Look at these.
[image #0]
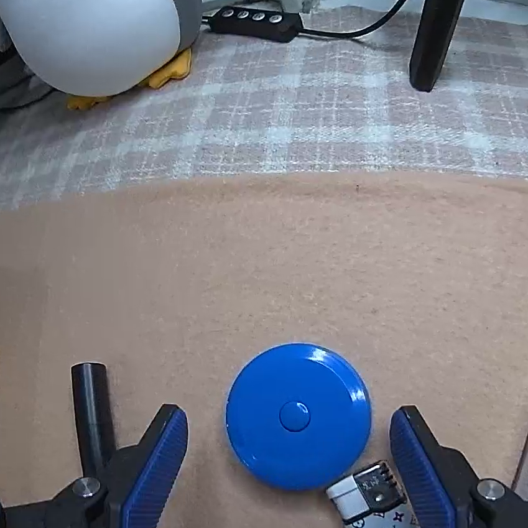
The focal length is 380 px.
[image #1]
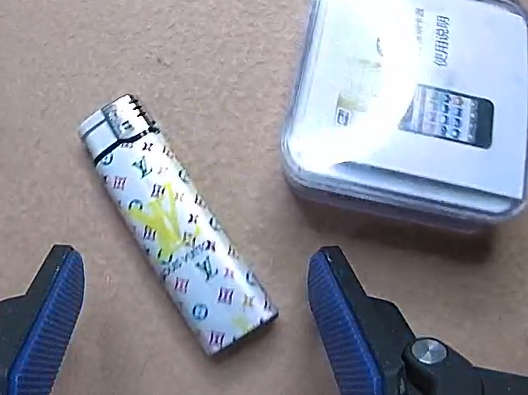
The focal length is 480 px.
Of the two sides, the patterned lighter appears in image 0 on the right.
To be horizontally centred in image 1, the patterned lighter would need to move right.
